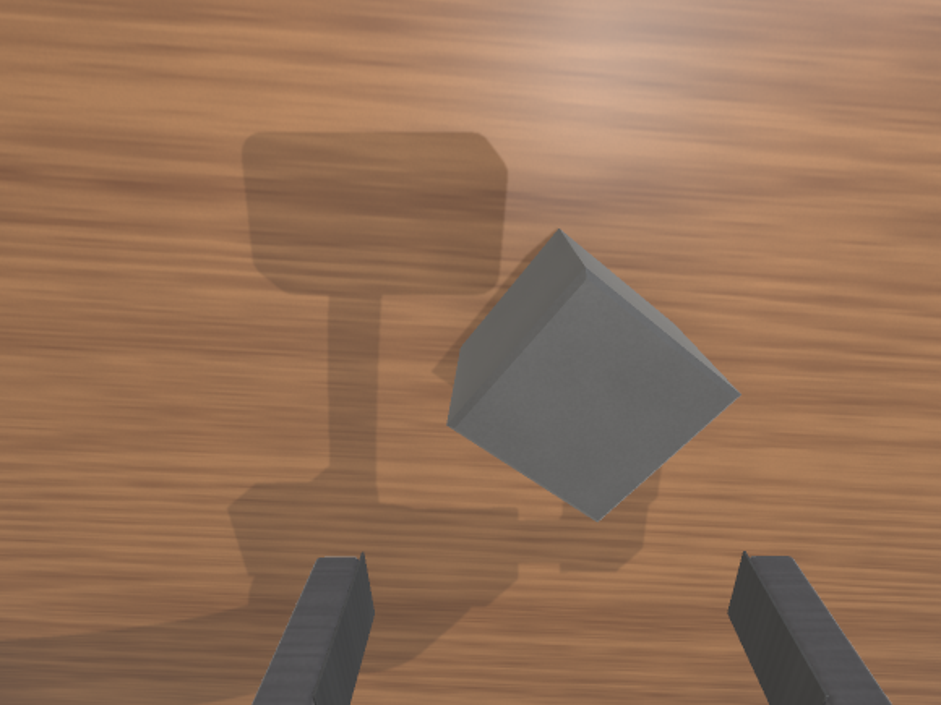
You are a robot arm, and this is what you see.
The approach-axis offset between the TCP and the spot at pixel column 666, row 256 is 6 cm.
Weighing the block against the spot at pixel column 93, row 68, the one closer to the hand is the block.
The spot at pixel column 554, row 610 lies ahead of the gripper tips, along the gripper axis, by 6 cm.
